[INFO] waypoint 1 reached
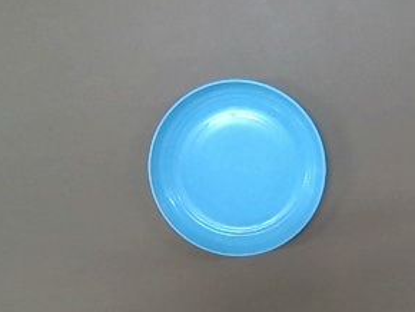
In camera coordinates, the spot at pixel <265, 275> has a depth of 25.4 inches.
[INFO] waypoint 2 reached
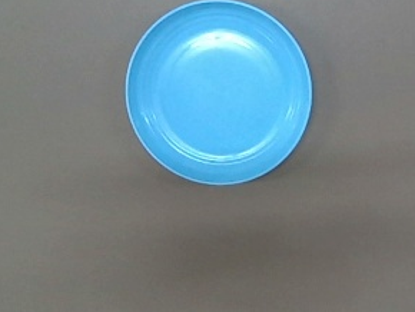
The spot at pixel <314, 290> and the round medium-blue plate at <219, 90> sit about 10.1 inches from each other.
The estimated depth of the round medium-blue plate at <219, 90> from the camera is 23.7 inches.
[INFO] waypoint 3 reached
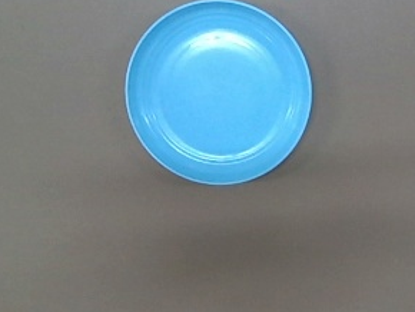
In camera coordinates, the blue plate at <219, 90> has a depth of 23.7 inches.
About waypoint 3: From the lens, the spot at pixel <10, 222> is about 26.2 inches away.
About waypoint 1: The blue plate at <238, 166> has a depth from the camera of 24.8 inches.
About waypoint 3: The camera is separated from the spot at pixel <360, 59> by 23.0 inches.
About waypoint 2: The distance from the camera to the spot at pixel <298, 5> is 22.8 inches.
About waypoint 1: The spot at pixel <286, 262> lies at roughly 25.2 inches from the camera.
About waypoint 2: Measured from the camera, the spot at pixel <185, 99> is 23.9 inches away.
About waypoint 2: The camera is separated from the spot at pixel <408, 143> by 23.6 inches.
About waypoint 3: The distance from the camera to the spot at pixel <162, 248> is 25.7 inches.
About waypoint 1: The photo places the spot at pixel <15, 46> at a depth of 26.0 inches.
